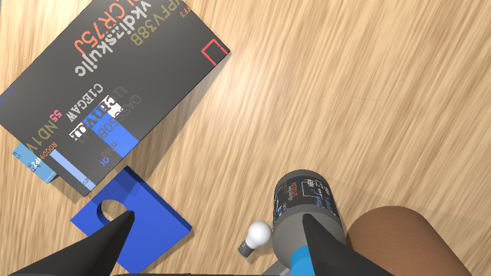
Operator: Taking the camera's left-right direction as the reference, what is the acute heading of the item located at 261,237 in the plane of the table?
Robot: 54 degrees
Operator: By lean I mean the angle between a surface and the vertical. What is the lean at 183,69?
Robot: 76 degrees
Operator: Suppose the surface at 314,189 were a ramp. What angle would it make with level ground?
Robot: 90 degrees
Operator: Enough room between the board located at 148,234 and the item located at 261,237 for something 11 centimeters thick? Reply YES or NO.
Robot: NO
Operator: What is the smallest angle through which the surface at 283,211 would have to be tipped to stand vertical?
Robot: 0 degrees
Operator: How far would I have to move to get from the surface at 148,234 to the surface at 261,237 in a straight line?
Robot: 12 centimeters
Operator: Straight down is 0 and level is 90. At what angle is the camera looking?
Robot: 19 degrees
